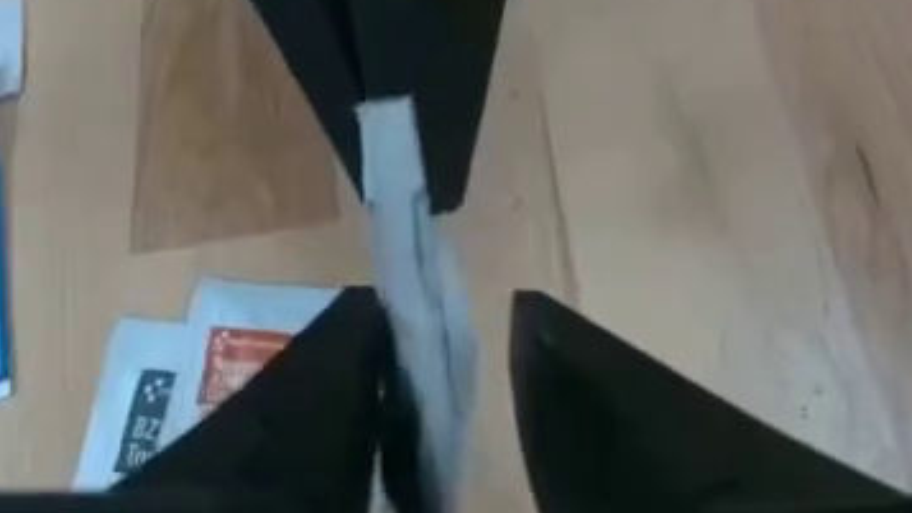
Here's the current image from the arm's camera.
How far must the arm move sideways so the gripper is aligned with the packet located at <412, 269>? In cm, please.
left by 0.6 cm

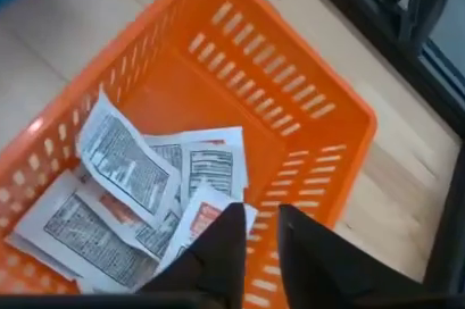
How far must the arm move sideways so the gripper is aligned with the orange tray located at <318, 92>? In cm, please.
right by 3.5 cm

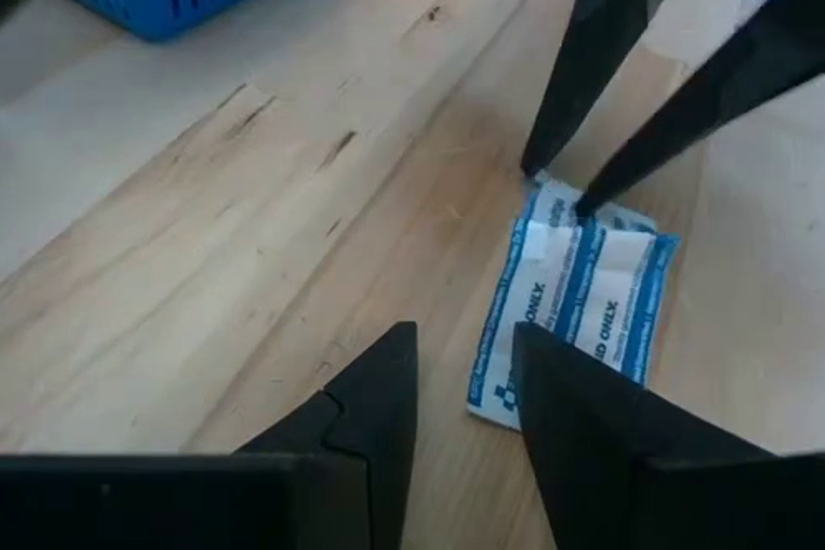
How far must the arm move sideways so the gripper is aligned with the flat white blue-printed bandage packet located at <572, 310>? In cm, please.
right by 2.6 cm

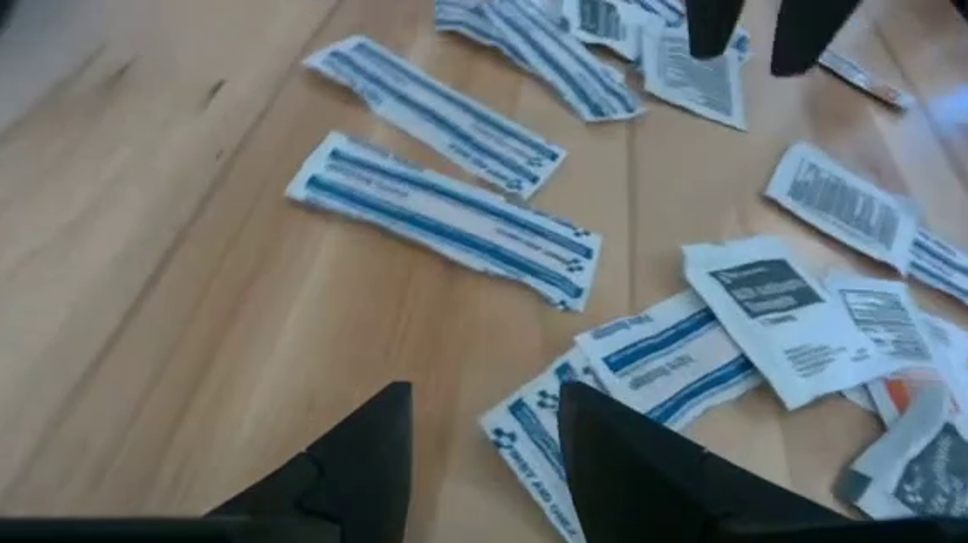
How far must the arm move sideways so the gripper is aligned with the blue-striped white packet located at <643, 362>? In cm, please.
right by 4.2 cm

